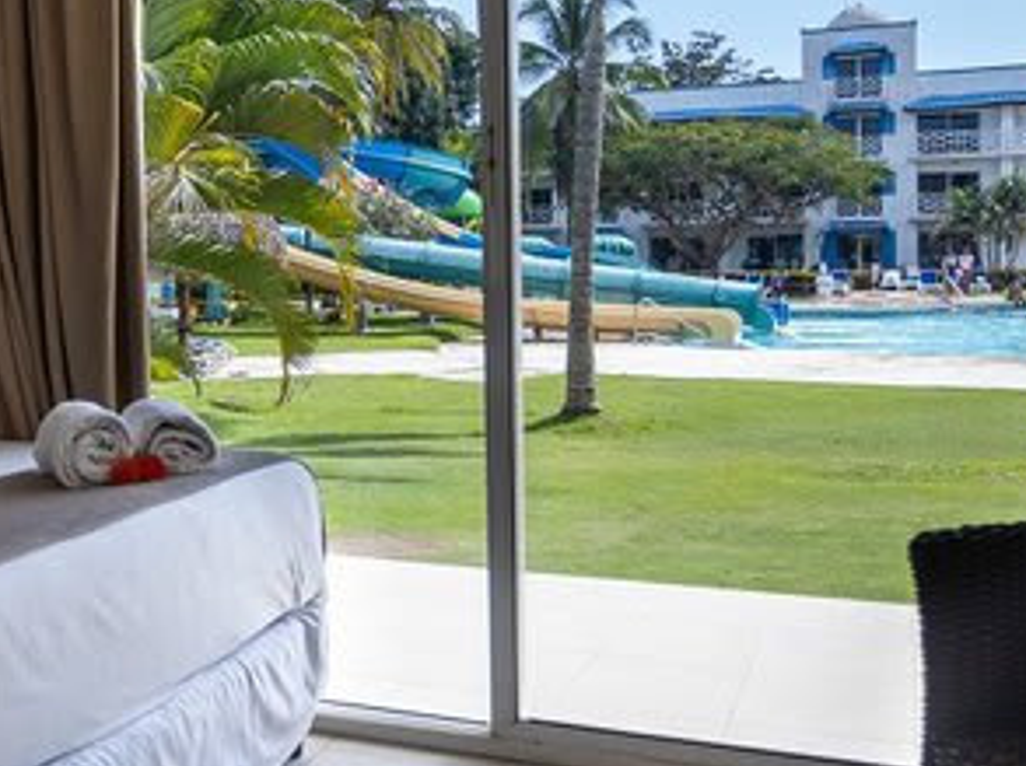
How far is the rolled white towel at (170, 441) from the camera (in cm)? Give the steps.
Edge pixels: (127, 407), (212, 465)
Physical size ≈ 20.8 cm
Size in pixels = √((212 - 127)² + (465 - 407)²) = 103 px
Focal length ≈ 1190 px
Distance = focal length × physical size / size in pixels = 1190 × 20.8 / 103 = 240.3 cm
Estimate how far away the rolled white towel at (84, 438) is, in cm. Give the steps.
Edge pixels: (32, 445), (136, 445)
Physical size ≈ 20.0 cm
Size in pixels = 136 - 32 = 104 px
Distance = focal length × physical size / size in pixels = 1190 × 20.0 / 104 = 228.8 cm
